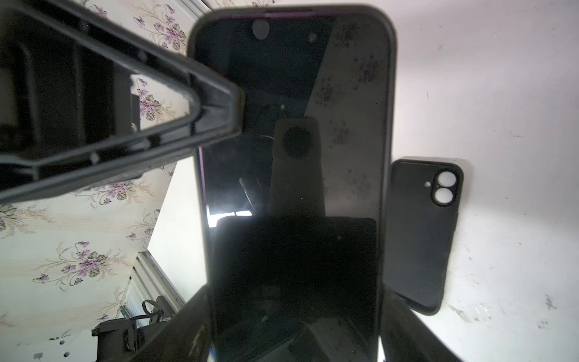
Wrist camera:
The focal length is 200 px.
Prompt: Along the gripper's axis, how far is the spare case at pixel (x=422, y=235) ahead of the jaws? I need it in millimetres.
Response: ~115 mm

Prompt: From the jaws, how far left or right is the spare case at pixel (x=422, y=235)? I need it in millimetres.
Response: Right 144 mm

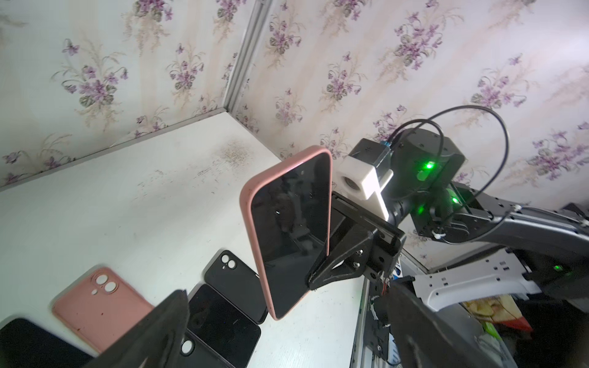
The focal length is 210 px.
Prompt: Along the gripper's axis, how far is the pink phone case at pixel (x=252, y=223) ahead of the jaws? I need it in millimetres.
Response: ~37 mm

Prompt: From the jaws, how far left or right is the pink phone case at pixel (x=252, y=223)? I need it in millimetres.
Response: Left 23 mm

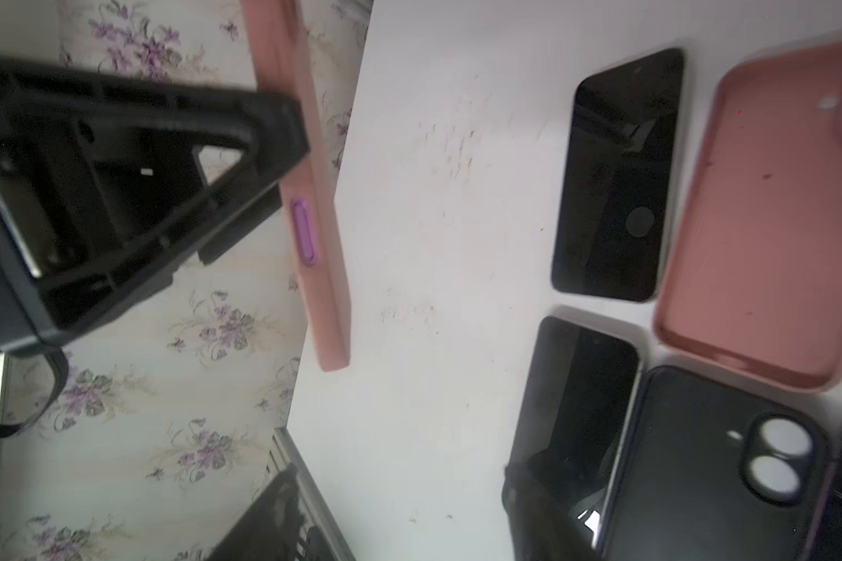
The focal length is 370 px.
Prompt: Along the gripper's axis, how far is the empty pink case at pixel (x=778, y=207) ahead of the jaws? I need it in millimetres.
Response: ~122 mm

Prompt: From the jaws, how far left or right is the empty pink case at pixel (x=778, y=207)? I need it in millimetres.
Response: Right 192 mm

